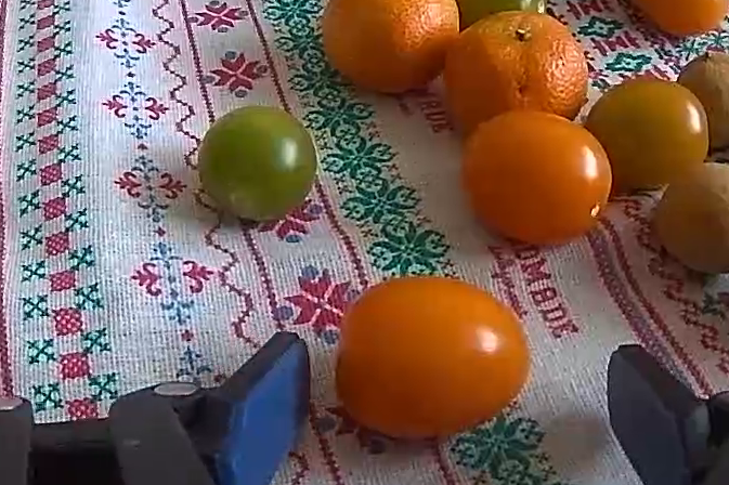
Q: If the small orange tomato-like fruit at (430, 355) slid into the tan round fruit at (713, 218), which way would the tan round fruit at (713, 218) get knocked from the camera's view, left or right?
A: Right.
Q: Suppose the small orange tomato-like fruit at (430, 355) and the tan round fruit at (713, 218) swapped positions. From the camera's view, which side of the tan round fruit at (713, 218) would the small orange tomato-like fruit at (430, 355) sit on, right or left?
A: Right.
Q: If someone viewed this photo upside down, would the small orange tomato-like fruit at (430, 355) look lower than the tan round fruit at (713, 218) to them?
A: No.
